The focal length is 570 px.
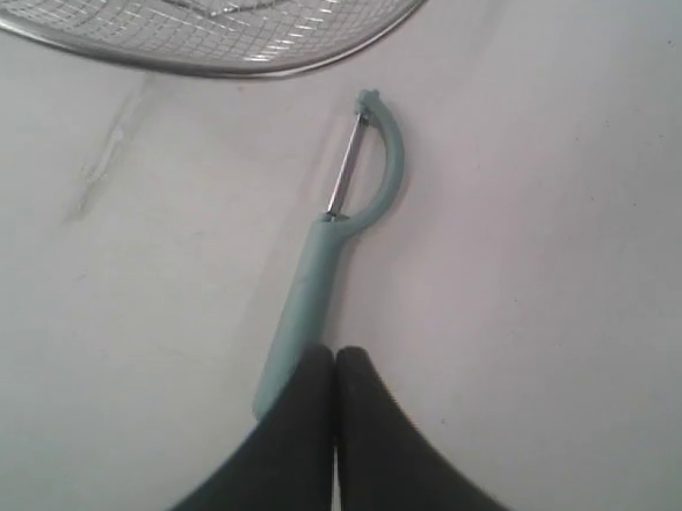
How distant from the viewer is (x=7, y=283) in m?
0.258

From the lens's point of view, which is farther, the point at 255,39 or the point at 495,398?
the point at 495,398

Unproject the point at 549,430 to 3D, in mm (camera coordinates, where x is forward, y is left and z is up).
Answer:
(299, -106, -89)

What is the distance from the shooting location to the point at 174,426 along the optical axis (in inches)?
10.71

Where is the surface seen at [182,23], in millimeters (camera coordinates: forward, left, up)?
(258, 72, 106)

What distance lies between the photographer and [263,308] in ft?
0.903

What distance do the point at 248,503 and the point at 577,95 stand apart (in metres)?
0.282

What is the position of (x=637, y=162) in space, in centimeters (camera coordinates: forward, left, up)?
(29.8, -15.2, 4.8)

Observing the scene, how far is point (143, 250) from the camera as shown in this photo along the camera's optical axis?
0.871 feet

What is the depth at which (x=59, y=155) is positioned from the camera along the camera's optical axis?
25.7cm

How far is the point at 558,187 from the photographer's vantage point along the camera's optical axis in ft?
0.961

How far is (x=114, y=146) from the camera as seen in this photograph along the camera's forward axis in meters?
0.261

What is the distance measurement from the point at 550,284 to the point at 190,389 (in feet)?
0.609

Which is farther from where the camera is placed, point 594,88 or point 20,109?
point 594,88

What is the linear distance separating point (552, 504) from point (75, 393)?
0.242 meters

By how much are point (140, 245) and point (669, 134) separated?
0.271m

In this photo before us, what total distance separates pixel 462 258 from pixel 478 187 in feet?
0.121

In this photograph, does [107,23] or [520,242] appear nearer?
[107,23]

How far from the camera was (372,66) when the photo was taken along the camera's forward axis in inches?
10.86

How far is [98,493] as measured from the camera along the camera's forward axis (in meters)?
0.268

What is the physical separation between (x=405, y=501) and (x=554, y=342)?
0.826 ft
